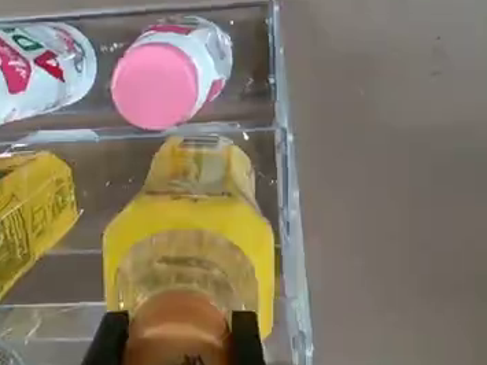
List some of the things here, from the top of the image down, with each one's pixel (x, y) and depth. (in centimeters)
1. white plastic object: [176, 67], 24.8 cm
2. white bottle pink cap: [155, 87], 25.1 cm

